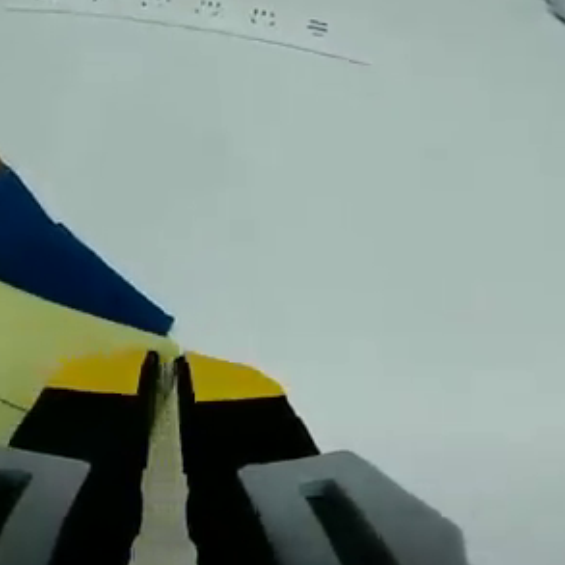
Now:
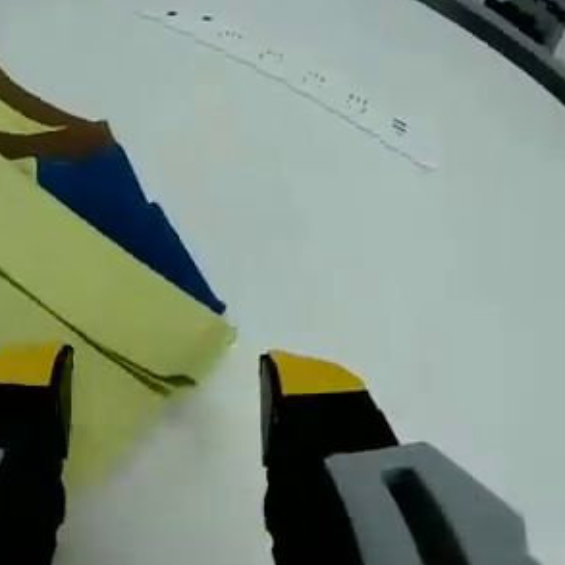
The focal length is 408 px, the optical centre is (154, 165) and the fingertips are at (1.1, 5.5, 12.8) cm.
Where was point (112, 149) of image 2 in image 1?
[3, 176]
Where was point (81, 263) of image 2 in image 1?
out of view
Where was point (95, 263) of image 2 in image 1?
[6, 318]
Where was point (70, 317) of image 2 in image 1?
out of view
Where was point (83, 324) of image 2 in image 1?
[7, 392]
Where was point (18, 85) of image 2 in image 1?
out of view
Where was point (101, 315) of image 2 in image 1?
[23, 375]
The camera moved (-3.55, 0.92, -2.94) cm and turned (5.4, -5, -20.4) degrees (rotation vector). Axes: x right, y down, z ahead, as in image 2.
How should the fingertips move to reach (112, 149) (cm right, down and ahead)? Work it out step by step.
Same point in image 1: (3, 176)
Lens distortion: too large to triangulate
Estimated depth ≈ 22.3 cm
Right of the camera = (x - centre x) * depth / focal length = (112 - 154) * 22.3 / 408 = -2.3 cm
Down from the camera = (y - centre y) * depth / focal length = (149 - 165) * 22.3 / 408 = -0.9 cm
Offset = (right, down, depth) - fingertips = (-2.3, -0.9, 22.3) - (1.1, 5.5, 12.8) = (-3.4, -6.4, 9.5) cm
Between the fingers? no
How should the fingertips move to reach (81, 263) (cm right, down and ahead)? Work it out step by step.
Same point in image 1: out of view, so can't triangulate
Estimated depth ≈ 16.9 cm
Right of the camera ≈ -3.1 cm
Down from the camera ≈ 4.2 cm
Offset = (right, down, depth) - fingertips = (-3.1, 4.2, 16.9) - (1.1, 5.5, 12.8) = (-4.2, -1.3, 4.1) cm
Between the fingers? no
